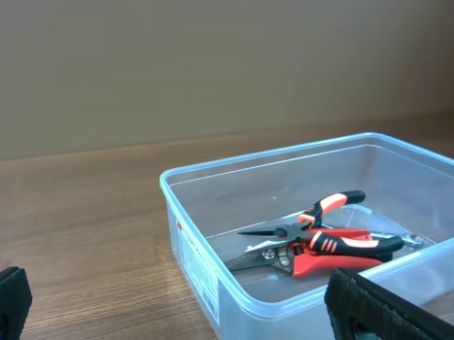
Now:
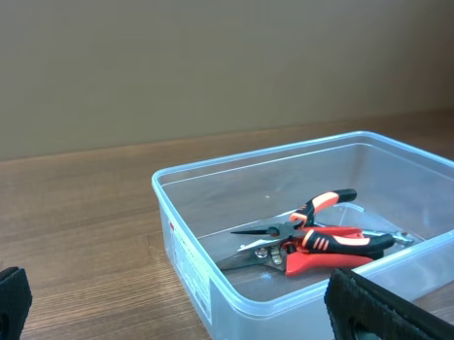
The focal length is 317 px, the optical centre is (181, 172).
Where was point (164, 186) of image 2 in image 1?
[172, 186]
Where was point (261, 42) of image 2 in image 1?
[268, 42]
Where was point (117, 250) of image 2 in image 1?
[124, 249]
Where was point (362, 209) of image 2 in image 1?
[370, 211]
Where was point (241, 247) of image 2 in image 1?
[248, 248]
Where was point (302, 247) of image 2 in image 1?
[310, 248]
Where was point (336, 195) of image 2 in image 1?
[344, 197]
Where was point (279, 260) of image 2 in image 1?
[286, 262]
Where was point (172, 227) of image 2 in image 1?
[180, 227]
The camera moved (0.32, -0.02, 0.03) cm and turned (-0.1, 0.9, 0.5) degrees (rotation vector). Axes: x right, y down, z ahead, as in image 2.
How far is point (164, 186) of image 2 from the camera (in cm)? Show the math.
Match in image 1: (172, 186)
Lens distortion: small
Without the rotation = (172, 186) rotated by (0.1, -0.9, -0.5) degrees = (167, 186)
Shift in x = 167 - 164 = 3 px, too small to triangulate
Estimated depth ~ 32.6 cm
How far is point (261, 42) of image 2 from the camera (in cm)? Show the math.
Match in image 1: (268, 42)
Lens distortion: small
Without the rotation = (268, 42) rotated by (0.1, -0.9, -0.5) degrees = (262, 41)
Shift in x = 262 - 261 = 1 px, too small to triangulate
Estimated depth ~ 61.2 cm
